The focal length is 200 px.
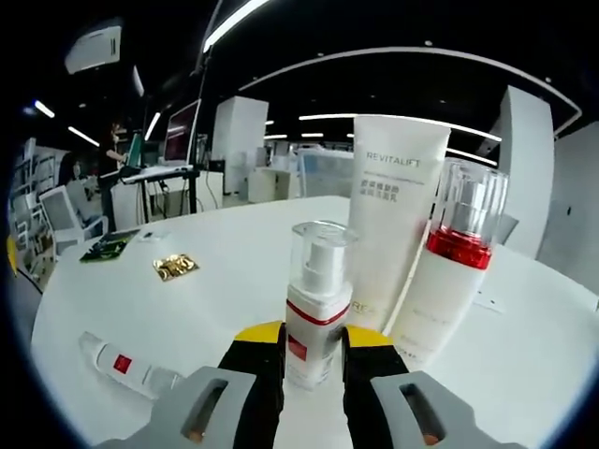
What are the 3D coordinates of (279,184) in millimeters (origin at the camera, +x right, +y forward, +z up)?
(-632, 3701, 958)

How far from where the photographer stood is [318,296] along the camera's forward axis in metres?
0.088

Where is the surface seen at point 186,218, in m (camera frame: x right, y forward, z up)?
(-0.337, 0.455, 0.043)

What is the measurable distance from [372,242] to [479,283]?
0.066m

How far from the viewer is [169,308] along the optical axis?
0.168 m

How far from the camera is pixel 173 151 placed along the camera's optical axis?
0.606 metres

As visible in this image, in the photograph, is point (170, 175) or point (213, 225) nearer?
point (213, 225)

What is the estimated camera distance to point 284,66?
2563 mm

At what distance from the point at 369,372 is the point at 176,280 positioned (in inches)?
10.18

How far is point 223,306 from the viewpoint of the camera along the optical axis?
0.636 feet

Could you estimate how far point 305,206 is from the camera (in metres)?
0.703

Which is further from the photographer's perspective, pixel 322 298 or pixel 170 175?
pixel 170 175

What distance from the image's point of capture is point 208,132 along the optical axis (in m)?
4.193

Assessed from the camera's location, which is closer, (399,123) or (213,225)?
(399,123)

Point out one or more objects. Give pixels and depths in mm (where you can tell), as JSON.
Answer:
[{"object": "small pump bottle", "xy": [315, 304], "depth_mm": 86}, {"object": "gold packet", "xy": [174, 267], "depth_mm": 238}, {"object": "white table", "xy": [523, 373]}, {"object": "green card", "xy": [104, 246]}, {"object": "small white tube", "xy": [123, 365]}, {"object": "tall white tube", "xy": [393, 230], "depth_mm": 102}]

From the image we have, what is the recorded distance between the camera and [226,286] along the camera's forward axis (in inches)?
8.94

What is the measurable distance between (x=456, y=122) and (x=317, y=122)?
150.65 inches

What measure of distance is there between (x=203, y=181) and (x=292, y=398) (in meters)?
2.017
